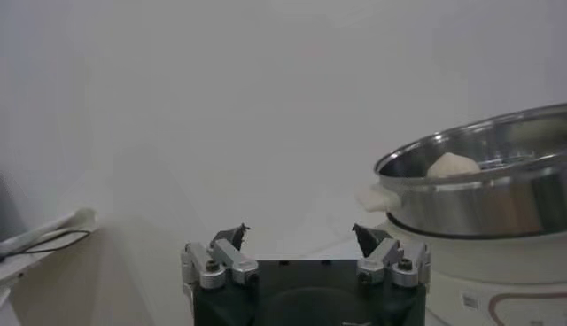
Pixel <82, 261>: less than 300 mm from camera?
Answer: no
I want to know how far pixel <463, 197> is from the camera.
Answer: Around 297 mm.
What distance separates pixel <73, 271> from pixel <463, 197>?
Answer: roughly 843 mm
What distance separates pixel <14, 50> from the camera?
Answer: The camera is 645 mm from pixel <14, 50>.
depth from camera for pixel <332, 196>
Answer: I'd estimate 692 mm.
